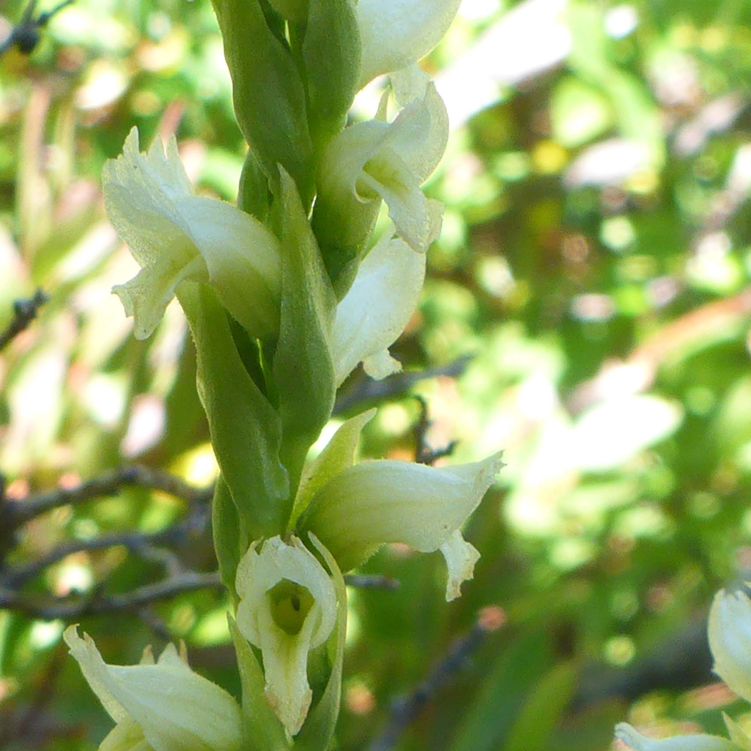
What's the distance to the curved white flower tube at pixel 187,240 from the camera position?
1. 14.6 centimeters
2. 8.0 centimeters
2.
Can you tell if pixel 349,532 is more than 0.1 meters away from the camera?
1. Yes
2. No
2.
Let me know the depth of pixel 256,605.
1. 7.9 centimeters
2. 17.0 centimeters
1.
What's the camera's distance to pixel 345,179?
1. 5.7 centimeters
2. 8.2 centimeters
2.
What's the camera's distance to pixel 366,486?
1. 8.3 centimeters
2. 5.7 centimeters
1.
